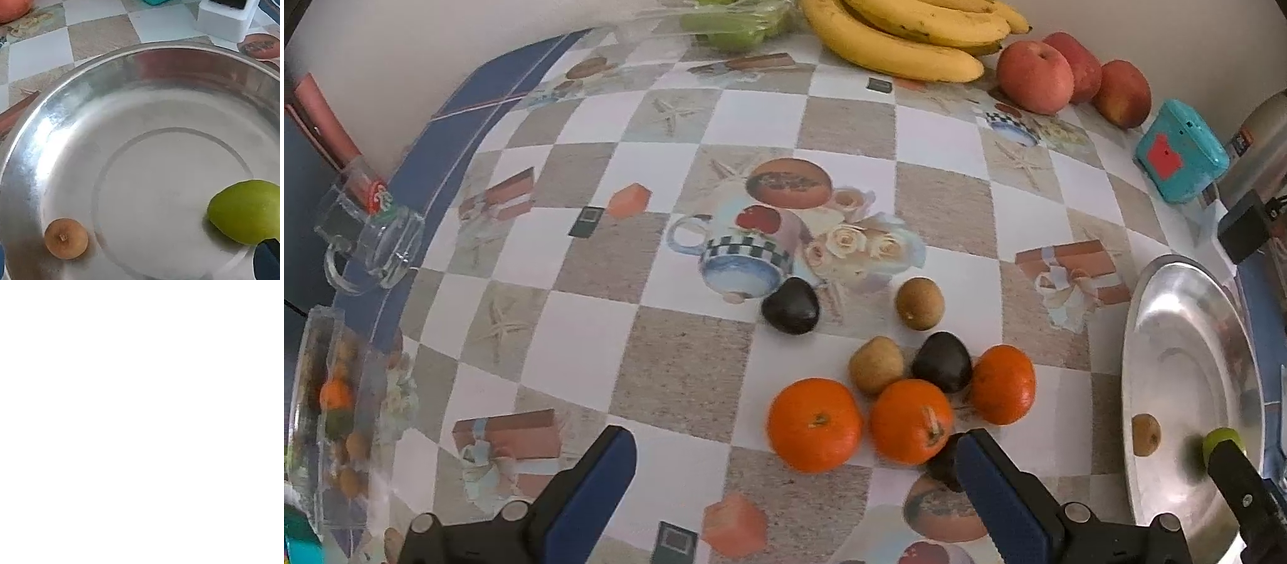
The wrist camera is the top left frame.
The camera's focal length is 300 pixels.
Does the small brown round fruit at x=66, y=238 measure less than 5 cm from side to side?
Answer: Yes
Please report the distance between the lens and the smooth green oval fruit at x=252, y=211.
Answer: 0.153 m
